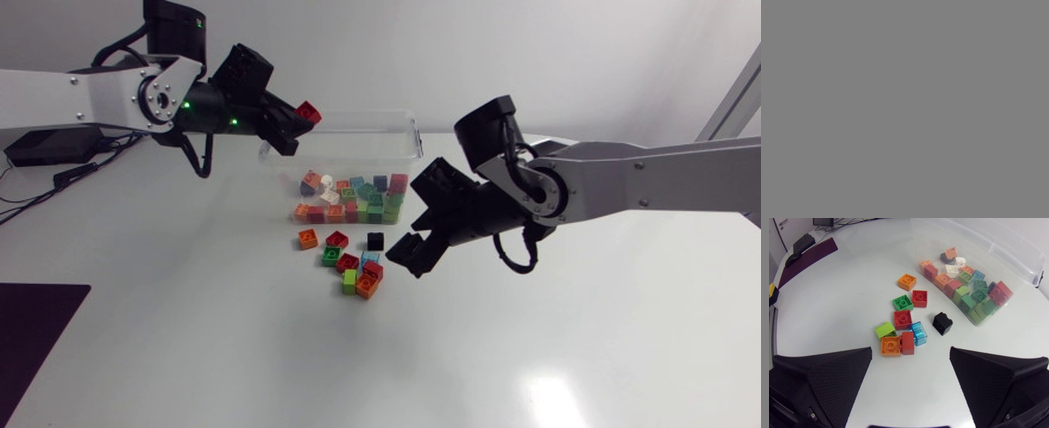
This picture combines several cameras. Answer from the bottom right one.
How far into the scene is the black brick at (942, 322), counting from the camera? 23.1 cm
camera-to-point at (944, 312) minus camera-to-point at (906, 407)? 9.0 cm
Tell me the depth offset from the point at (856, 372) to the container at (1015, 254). 12.1 cm
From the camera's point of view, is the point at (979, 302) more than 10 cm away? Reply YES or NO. YES
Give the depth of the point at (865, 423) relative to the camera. 17.1 cm
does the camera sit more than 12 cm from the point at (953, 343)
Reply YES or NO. YES
